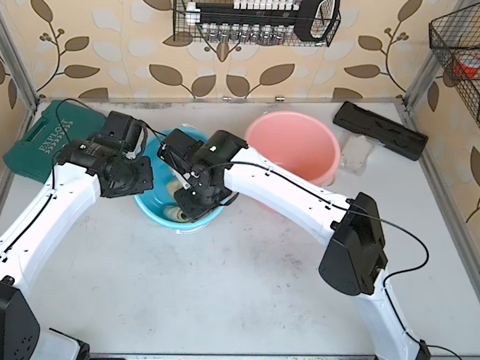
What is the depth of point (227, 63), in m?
1.159
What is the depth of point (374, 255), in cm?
56.5
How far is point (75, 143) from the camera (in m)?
0.584
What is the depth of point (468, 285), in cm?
87.5
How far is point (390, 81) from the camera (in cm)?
121.2
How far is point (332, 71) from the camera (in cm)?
118.6
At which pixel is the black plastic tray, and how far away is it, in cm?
(409, 143), 109.2 cm
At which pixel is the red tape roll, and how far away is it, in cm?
(463, 63), 88.6 cm
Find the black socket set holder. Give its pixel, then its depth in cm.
(312, 13), 84.6 cm
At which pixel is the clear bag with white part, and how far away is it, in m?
(355, 157), 1.051 m
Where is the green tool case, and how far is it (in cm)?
(61, 123), 109.9 cm
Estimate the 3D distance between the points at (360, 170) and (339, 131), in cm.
14.4
